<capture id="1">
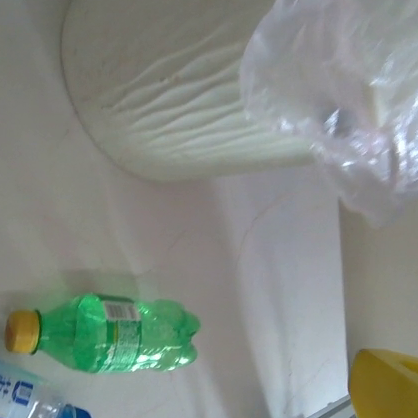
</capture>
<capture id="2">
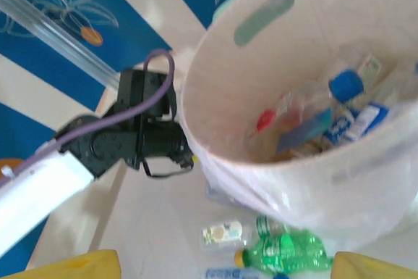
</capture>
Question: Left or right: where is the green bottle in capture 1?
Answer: left

